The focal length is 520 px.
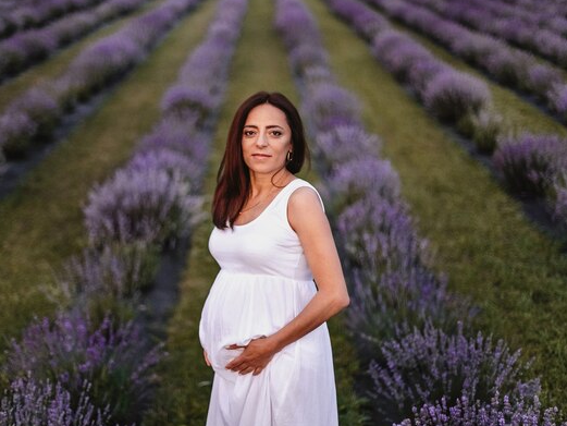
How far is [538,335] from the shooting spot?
340 cm

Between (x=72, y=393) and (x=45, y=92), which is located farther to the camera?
(x=45, y=92)

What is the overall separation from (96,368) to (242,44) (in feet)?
39.2

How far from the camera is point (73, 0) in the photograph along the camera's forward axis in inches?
680

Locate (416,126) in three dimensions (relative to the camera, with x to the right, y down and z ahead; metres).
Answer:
(1.98, -1.29, 7.85)

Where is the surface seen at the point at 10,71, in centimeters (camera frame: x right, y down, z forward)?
(-554, -287, 1044)

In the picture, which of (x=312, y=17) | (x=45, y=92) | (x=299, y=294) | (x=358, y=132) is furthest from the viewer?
(x=312, y=17)

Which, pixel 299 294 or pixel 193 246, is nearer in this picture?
pixel 299 294

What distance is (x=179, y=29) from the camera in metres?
15.5

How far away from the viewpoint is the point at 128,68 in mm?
11345

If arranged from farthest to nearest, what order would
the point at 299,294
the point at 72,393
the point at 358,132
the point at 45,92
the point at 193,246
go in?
the point at 45,92
the point at 358,132
the point at 193,246
the point at 72,393
the point at 299,294

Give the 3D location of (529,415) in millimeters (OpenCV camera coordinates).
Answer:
(865, 712, 1857)

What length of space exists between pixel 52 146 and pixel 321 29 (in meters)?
9.83

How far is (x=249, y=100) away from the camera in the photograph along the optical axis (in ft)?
5.78

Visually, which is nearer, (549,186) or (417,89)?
(549,186)

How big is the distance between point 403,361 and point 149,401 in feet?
4.96

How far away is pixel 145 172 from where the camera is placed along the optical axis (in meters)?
5.04

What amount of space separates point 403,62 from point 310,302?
9.35m

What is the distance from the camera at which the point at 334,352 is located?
137 inches

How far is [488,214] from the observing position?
515cm

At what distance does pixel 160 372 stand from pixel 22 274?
5.73 feet

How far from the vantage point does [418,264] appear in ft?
14.1

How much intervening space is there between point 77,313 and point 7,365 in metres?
0.46
